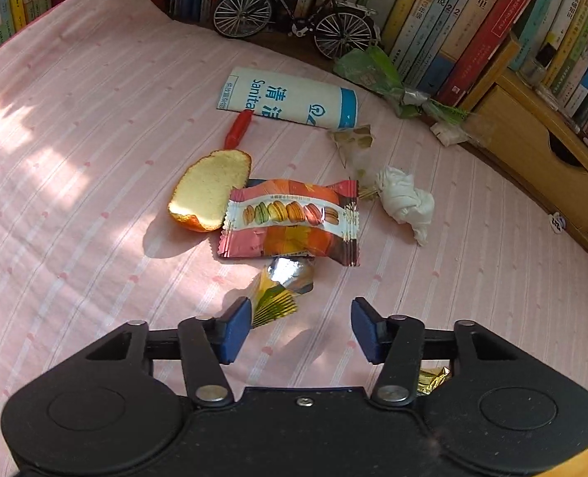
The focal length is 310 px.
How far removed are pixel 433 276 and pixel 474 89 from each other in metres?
0.199

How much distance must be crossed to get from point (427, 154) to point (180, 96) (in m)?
0.230

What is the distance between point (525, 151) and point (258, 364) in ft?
1.093

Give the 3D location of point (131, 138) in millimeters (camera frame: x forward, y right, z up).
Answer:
(204, -125, 75)

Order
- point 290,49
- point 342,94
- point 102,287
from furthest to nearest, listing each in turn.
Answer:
point 290,49, point 342,94, point 102,287

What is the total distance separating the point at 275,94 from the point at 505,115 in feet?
0.764

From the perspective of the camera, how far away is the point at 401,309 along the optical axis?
19.7 cm

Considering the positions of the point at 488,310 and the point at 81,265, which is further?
the point at 488,310

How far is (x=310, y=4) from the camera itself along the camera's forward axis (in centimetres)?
25.7

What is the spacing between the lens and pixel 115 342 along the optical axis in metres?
0.082

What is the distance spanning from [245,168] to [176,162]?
0.174ft

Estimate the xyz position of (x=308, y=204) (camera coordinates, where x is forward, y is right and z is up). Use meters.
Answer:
(0.178, 0.008, 0.019)

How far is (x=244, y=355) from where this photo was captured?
165mm

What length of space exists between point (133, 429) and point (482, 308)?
9.71 inches

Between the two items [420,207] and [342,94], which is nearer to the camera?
[420,207]

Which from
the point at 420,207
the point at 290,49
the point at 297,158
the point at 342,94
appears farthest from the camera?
the point at 290,49

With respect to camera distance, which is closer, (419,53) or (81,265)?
(81,265)

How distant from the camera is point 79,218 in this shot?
0.172m

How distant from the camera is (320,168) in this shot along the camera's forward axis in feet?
0.752

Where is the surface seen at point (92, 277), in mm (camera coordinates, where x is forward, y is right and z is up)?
(161, -125, -25)

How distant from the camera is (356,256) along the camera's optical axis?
18.3 centimetres

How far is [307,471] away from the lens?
0.041 metres

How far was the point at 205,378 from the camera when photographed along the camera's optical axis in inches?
2.61
